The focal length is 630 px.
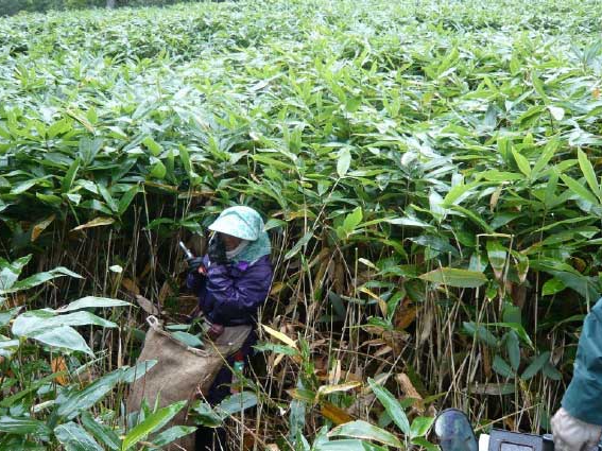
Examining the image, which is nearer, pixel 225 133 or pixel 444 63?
pixel 225 133

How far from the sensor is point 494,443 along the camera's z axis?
141 centimetres

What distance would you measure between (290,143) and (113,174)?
0.84m

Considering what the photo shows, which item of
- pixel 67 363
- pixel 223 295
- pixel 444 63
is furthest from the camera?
pixel 444 63

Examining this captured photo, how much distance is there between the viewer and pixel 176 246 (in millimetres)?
3068

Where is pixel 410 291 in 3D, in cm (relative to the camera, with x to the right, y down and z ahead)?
(42, 25, 240)

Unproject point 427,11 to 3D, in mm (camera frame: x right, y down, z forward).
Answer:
(1549, -2630, 7757)

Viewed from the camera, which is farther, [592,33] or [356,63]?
[592,33]

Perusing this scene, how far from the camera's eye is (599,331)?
1508 mm

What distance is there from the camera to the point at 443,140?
113 inches

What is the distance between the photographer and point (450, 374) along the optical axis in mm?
2368

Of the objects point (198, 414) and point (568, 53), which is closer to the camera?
point (198, 414)

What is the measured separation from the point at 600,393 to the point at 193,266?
1.77 metres

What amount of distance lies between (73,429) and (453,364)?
1.36 meters

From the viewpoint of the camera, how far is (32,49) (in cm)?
652

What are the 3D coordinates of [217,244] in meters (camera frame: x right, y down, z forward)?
(-0.36, 0.08, 2.69)

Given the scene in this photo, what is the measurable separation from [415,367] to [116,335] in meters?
1.34

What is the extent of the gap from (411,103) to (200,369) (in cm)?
194

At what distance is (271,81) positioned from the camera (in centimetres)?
415

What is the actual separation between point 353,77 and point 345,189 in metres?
1.47

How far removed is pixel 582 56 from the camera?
3534 millimetres

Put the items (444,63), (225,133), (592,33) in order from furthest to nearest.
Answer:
(592,33) → (444,63) → (225,133)

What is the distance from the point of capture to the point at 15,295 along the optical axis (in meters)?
2.74
